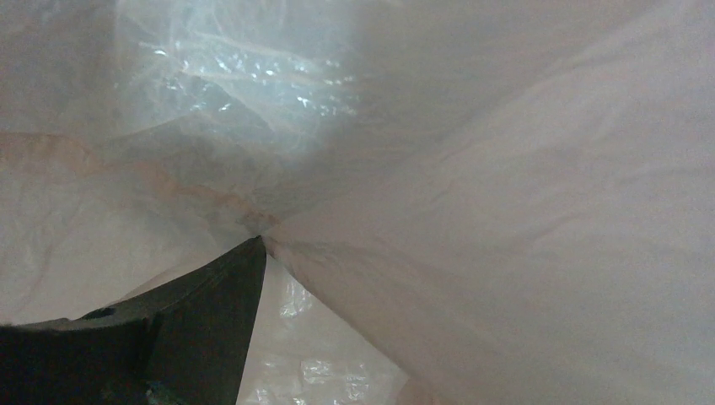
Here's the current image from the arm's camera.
The camera is separated from the spot at (450, 347) by 162mm.
Along the camera's viewing axis, the spot at (482, 183) is 166mm out.
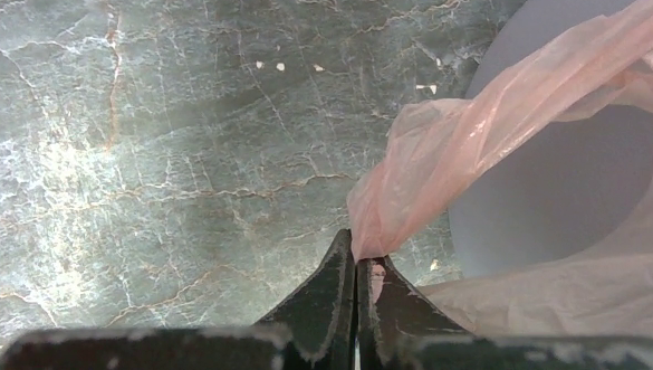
The camera is separated from the spot at (180, 258) by 173mm.
Along the camera's viewing axis, the spot at (219, 20) is 161mm out.
